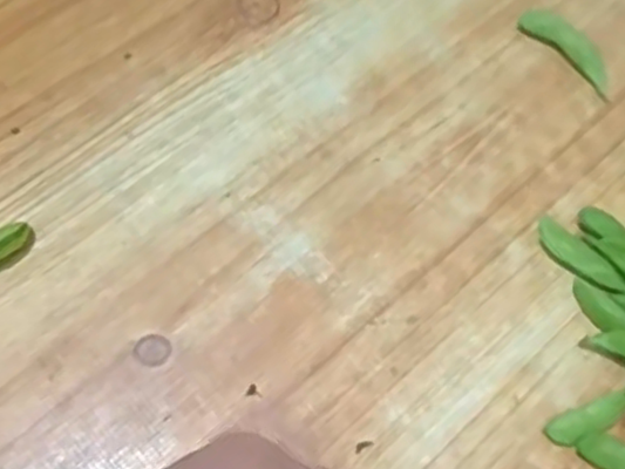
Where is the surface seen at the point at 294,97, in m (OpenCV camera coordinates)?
(-0.008, -0.059, 0.338)

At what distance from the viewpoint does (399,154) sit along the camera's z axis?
0.328 meters

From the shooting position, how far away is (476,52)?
35.0 cm

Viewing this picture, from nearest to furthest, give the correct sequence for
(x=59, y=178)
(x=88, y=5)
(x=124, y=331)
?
1. (x=124, y=331)
2. (x=59, y=178)
3. (x=88, y=5)

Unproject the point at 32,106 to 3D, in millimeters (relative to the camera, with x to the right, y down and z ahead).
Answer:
(-119, -55, 335)

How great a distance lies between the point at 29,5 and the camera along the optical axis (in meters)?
0.358

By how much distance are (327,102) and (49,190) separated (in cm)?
12.1

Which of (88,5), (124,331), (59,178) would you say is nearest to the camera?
(124,331)

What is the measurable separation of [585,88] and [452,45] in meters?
0.063

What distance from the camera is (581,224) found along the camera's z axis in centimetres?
31.1

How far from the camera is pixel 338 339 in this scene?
0.961 feet

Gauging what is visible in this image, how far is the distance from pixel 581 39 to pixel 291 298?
0.177 meters

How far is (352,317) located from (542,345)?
0.240 ft

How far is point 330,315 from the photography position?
0.974 ft

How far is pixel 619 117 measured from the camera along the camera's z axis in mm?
336

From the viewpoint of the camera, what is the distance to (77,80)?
340 mm

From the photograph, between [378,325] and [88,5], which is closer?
[378,325]

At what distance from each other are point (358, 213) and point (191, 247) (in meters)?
0.068

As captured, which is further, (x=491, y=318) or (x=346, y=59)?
(x=346, y=59)

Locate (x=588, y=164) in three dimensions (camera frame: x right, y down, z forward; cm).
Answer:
(11.7, -3.0, 32.7)

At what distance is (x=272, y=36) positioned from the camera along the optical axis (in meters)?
0.352

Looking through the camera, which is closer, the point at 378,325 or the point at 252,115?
the point at 378,325

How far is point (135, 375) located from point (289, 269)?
70 millimetres
